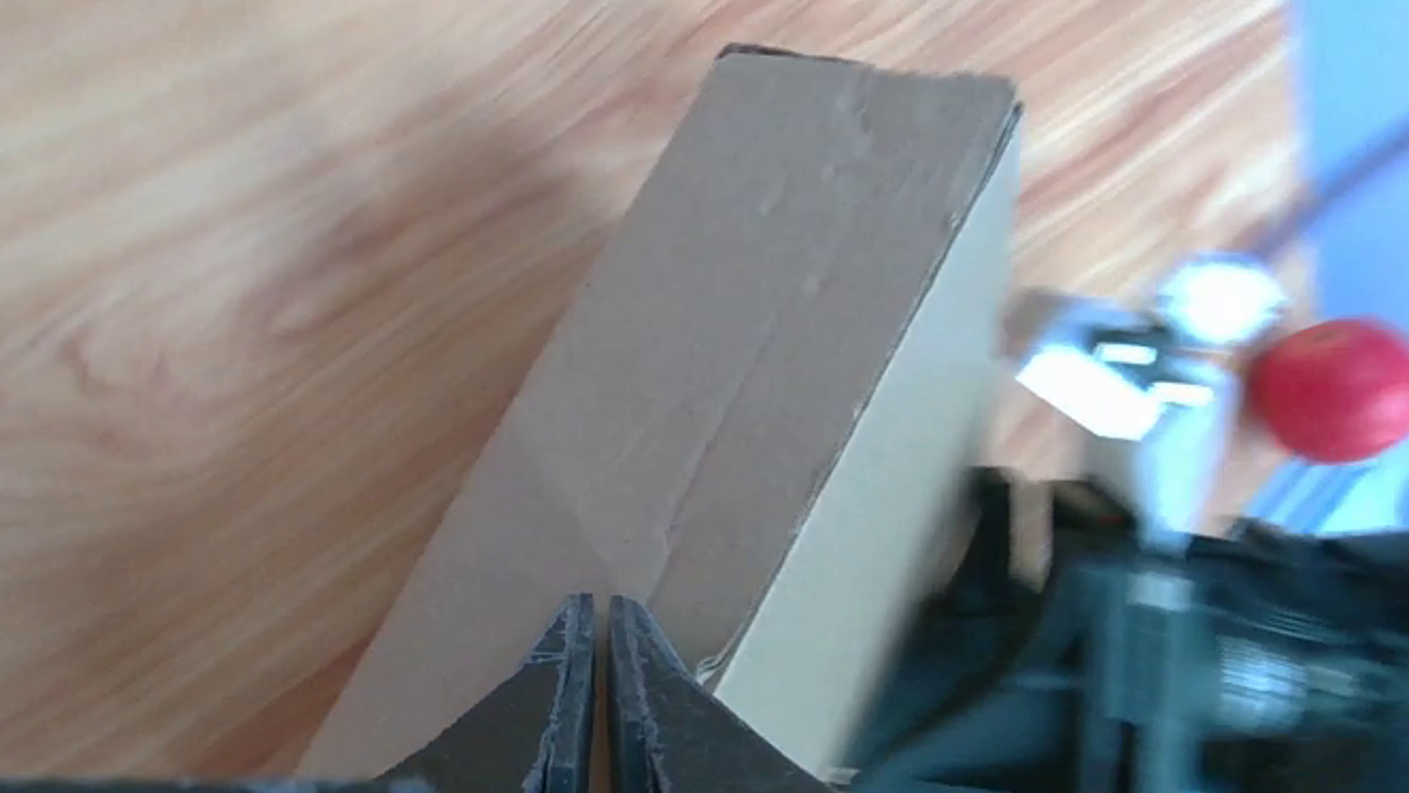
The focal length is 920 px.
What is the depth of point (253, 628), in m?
0.240
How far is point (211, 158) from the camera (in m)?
0.215
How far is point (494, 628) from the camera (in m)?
0.150
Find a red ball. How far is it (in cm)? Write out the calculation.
Pixel: (1342, 377)
Edges: (1317, 326), (1366, 458)
Span in the image = √((1366 − 1317)² + (458 − 326)²) = 141 px
Physical span ≈ 7.7 cm
Depth = focal length × physical span / span in the image = 920 × 7.7 / 141 = 50.2 cm
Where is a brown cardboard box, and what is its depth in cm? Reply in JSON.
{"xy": [717, 468], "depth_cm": 15.0}
